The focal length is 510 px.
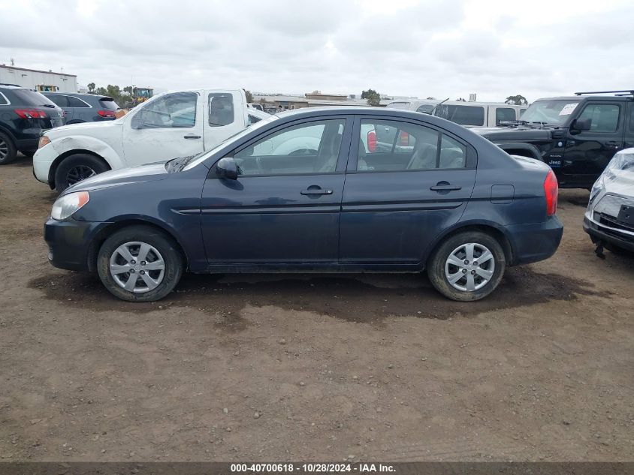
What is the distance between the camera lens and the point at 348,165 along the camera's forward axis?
4422 mm

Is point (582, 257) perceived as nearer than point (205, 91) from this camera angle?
Yes

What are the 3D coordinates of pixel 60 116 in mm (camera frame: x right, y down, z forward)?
(-6775, -3194, 13565)

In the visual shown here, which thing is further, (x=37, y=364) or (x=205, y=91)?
(x=205, y=91)

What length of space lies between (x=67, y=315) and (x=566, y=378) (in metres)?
3.84

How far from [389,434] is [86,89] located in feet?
230

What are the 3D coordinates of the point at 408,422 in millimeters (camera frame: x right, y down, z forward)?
(528, 1075, 2977)

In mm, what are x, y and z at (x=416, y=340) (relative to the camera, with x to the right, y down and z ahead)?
(766, 792, 3958)

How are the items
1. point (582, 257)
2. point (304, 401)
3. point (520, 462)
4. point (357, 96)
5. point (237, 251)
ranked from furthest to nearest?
point (357, 96), point (582, 257), point (237, 251), point (304, 401), point (520, 462)

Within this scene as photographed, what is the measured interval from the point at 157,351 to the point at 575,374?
2.94m

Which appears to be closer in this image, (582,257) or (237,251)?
(237,251)

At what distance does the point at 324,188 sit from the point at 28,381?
8.41 ft

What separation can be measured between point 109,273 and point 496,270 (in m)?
3.40

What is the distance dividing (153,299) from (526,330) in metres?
3.15

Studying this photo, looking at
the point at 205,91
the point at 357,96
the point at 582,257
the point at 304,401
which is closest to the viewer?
the point at 304,401

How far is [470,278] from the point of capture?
4.60 metres

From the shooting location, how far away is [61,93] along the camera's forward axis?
19.0 metres

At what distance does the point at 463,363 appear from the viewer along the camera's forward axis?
3645 millimetres

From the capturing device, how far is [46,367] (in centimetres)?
347

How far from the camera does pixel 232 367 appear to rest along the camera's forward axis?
3517 millimetres

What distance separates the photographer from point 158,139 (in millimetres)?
7908

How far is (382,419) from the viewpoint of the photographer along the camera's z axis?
300 centimetres

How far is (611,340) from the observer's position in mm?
4064
